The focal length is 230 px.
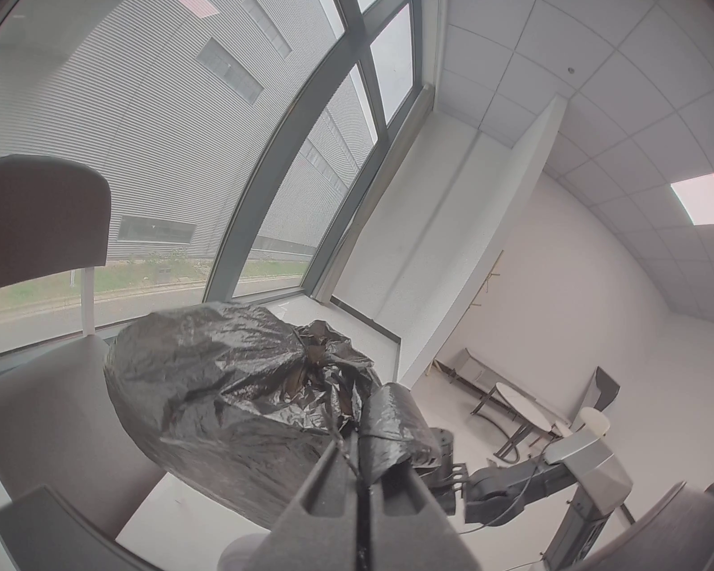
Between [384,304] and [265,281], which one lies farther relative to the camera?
[384,304]

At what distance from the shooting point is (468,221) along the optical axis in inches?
101.96

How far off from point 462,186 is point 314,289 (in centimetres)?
220.3

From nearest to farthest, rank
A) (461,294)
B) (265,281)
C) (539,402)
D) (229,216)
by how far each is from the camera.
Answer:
(229,216), (461,294), (265,281), (539,402)

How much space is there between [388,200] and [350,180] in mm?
574

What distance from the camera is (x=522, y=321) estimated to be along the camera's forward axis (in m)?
2.438

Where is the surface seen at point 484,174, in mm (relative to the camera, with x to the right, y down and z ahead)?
(1543, -1371, 2481)

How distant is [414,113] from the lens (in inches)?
89.07

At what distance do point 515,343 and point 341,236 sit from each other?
249.5 centimetres

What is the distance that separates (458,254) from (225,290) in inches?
88.27

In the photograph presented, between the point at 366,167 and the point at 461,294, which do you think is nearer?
the point at 461,294

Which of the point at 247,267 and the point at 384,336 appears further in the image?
the point at 384,336

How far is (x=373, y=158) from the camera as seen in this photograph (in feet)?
8.148

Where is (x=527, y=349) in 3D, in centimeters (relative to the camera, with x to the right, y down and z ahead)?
(214.4, 75.9, 242.2)

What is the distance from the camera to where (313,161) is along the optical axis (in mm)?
1645

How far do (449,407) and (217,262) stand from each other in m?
2.284

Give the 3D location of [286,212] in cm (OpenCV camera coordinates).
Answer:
(-54.1, -57.1, 172.7)

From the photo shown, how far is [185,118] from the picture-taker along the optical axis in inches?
26.50

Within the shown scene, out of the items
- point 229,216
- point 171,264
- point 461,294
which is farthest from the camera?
point 461,294

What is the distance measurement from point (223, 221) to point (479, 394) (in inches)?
126.08

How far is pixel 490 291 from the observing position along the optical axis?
2.512m

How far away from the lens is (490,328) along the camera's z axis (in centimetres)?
252.7

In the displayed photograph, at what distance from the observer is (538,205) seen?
2353mm
